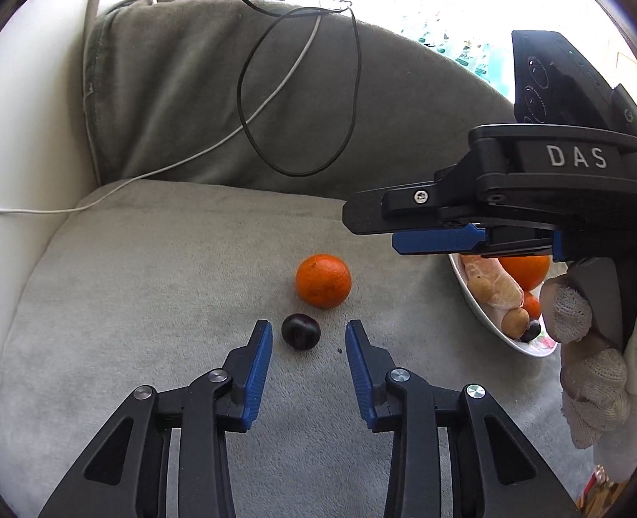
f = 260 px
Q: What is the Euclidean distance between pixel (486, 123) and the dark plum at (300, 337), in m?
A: That's roughly 0.320 metres.
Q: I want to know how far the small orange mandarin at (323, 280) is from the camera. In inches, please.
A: It's 6.2 inches away.
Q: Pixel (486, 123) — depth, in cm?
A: It's about 23.6 centimetres away.
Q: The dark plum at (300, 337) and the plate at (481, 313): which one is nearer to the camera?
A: It looks like the dark plum is nearer.
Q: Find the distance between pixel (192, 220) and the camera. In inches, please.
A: Looks like 7.7 inches.
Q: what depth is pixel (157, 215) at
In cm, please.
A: Pixel (157, 215) sits about 18.9 centimetres away.
